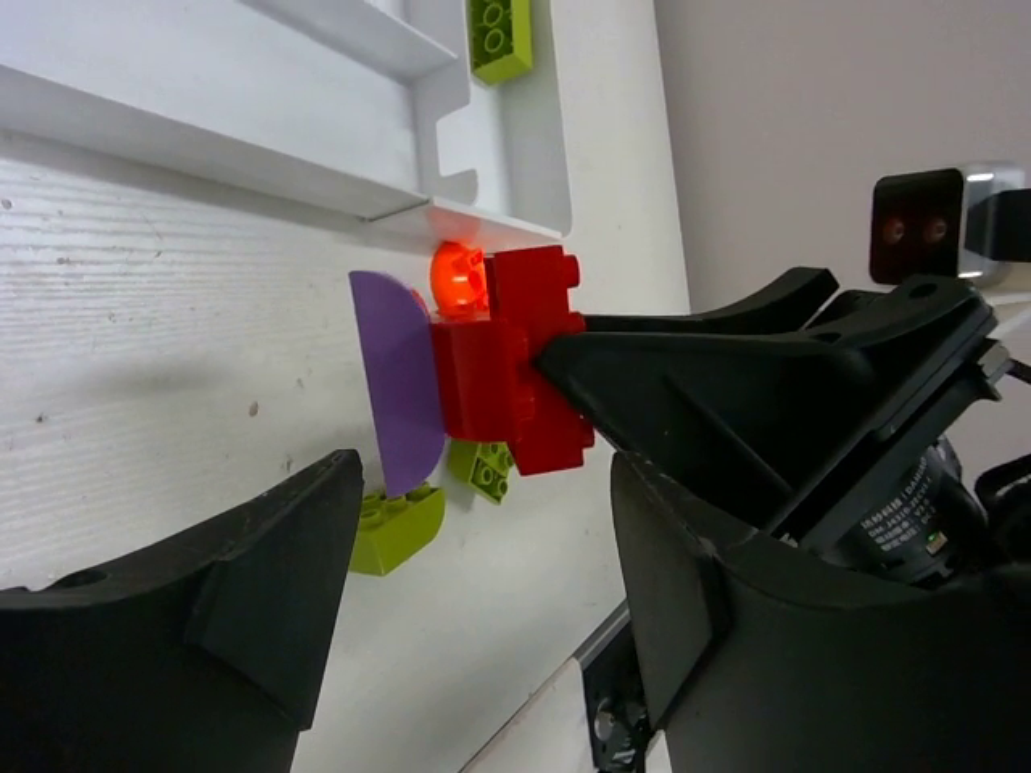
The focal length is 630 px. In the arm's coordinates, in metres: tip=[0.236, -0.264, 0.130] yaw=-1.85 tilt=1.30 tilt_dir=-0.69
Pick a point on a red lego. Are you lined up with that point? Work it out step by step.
Red lego: at (495, 398)
Where the gripper would land if lowered vertically: (197, 483)
Error right in the image: about 0.007 m
Error up in the image: about 0.018 m
Image right, in the arm's axes = (cos(yaw), sin(yaw)) = (cos(-1.85), sin(-1.85)) = (-0.276, -0.961)
Image up, in the arm's axes = (-sin(yaw), cos(yaw)) = (0.961, -0.276)
Move = error right * image right + error up * image up = 0.007 * (-0.276, -0.961) + 0.018 * (0.961, -0.276) = (0.015, -0.012) m
New position = tip + move = (0.236, -0.264) + (0.015, -0.012) = (0.251, -0.276) m
Distance to move = sqrt(0.015^2 + (-0.012)^2) = 0.019 m
Lined up (within 0.02 m)? 0.019 < 0.02, so yes
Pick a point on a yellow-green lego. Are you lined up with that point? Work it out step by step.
Yellow-green lego: at (398, 527)
Where the gripper would land if lowered vertically: (197, 483)
Error right in the image: about 0.071 m
Error up in the image: about -0.015 m
Image right, in the arm's axes = (cos(yaw), sin(yaw)) = (cos(-1.85), sin(-1.85)) = (-0.276, -0.961)
Image up, in the arm's axes = (-sin(yaw), cos(yaw)) = (0.961, -0.276)
Move = error right * image right + error up * image up = 0.071 * (-0.276, -0.961) + (-0.015) * (0.961, -0.276) = (-0.034, -0.064) m
New position = tip + move = (0.236, -0.264) + (-0.034, -0.064) = (0.202, -0.328) m
Distance to move = sqrt((-0.034)^2 + (-0.064)^2) = 0.072 m
Lined up (within 0.02 m)? 0.072 >= 0.02, so no
